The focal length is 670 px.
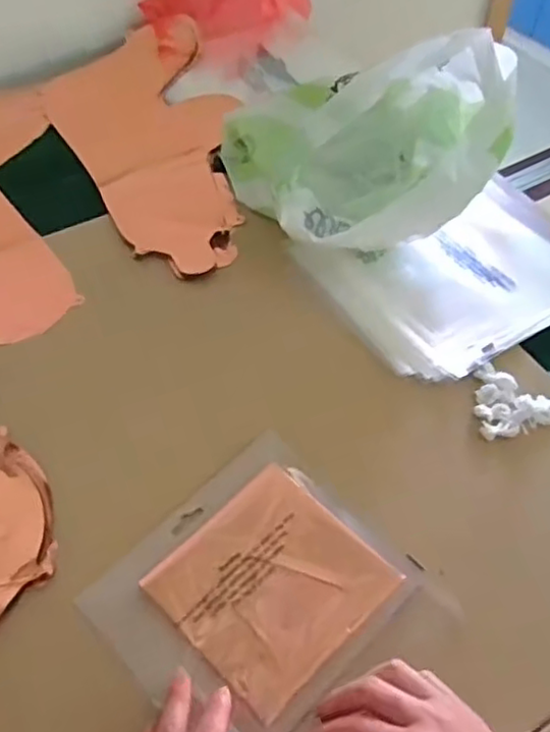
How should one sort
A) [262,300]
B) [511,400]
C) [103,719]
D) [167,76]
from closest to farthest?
[103,719] < [511,400] < [262,300] < [167,76]

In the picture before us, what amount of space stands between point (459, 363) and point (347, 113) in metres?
0.244

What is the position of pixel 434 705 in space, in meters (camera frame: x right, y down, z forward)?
(0.092, 0.195, 0.386)

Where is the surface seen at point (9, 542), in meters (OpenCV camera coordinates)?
(-0.191, 0.127, 0.473)

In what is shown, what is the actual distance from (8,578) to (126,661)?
0.102m

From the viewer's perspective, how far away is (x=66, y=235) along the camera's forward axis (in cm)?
69.2

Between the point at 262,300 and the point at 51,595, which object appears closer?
the point at 51,595

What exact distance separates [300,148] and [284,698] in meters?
0.463

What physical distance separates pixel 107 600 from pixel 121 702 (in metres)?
0.067

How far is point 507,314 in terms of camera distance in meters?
0.632

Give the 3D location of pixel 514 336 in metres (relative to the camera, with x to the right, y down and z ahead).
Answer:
(0.217, -0.027, 0.615)

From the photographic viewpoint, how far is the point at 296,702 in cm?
42.5

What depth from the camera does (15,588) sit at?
1.498ft

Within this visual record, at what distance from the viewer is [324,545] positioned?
1.574 ft

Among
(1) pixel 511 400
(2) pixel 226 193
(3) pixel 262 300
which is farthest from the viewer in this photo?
(2) pixel 226 193

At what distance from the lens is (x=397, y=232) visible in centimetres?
65.1

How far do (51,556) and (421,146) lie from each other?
544mm

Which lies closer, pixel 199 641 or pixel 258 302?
pixel 199 641

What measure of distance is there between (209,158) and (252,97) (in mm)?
131

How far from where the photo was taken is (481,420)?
0.564m

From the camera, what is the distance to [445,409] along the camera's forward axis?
0.567 metres

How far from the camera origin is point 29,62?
2.799 feet

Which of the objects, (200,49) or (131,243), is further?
(200,49)
